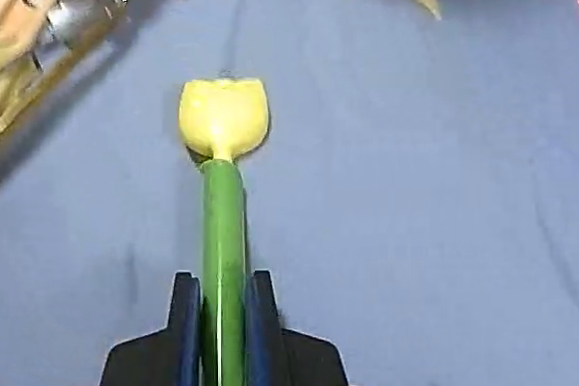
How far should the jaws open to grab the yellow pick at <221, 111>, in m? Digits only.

0.024

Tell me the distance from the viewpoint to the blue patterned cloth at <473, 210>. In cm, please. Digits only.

14.8

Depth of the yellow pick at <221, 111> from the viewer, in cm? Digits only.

16.0

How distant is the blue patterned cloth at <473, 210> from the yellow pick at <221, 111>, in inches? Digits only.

2.9

